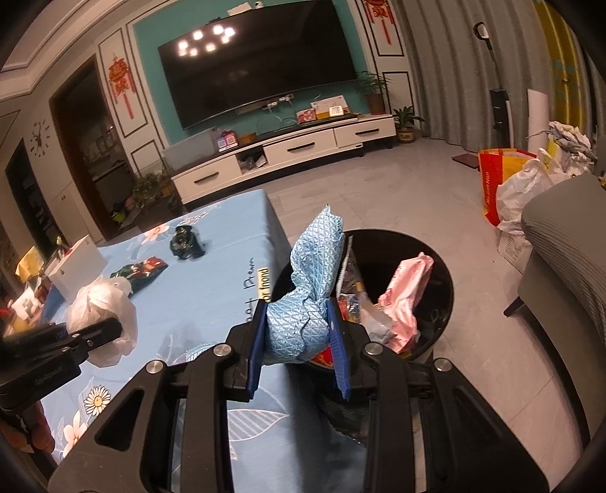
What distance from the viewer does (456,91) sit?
4.614 ft

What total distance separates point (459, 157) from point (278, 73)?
170.0cm

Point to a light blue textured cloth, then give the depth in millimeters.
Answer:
(309, 288), 122 millimeters

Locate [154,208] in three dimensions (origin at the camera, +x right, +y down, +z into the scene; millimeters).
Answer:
(-1230, -319, 1682)

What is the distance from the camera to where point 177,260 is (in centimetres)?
43.7

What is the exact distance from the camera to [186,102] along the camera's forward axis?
1609mm

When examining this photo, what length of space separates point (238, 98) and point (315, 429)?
2186 mm

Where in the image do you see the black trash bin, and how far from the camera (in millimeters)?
(443, 273), 243 millimeters

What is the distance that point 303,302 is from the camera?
114 millimetres

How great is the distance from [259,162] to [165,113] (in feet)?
3.525

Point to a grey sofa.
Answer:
[568,247]

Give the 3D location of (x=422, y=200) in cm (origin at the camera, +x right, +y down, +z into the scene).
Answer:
(67.8, -25.8, 115.7)

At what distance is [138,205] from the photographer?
5.989 ft

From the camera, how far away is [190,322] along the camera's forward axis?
289 millimetres

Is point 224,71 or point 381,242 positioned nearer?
point 381,242

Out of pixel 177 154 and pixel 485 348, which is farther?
pixel 177 154

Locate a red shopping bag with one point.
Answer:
(499,178)

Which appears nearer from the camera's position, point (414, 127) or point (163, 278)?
point (163, 278)

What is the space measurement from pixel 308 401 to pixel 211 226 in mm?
426

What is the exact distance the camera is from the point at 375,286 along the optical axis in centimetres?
36.9

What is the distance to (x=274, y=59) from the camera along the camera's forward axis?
154.3 cm
